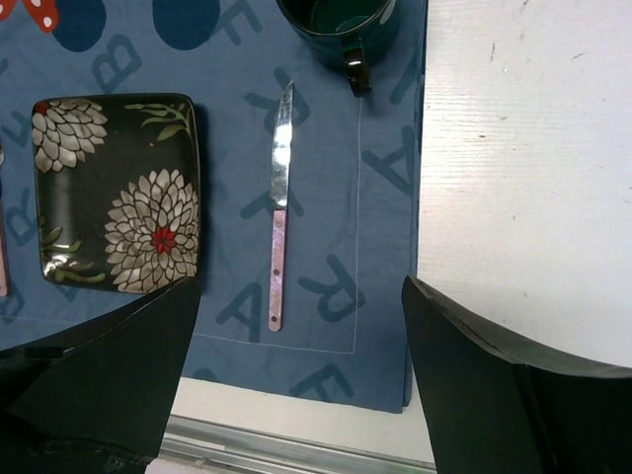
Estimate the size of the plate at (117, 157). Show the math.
Real size ≈ 19.7 cm
Opposite edges: (113, 95), (124, 292)
Size in pixels = √((124 - 113)² + (292 - 95)²) = 197 px
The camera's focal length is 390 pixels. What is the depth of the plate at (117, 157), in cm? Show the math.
Depth = focal length · real size / size in pixels = 390 · 19.7 / 197 = 39.0 cm
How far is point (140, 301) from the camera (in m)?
0.110
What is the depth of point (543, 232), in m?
0.318
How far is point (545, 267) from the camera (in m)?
0.320
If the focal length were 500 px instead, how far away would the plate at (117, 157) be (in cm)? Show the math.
Depth = focal length · real size / size in pixels = 500 · 19.7 / 197 = 50.0 cm
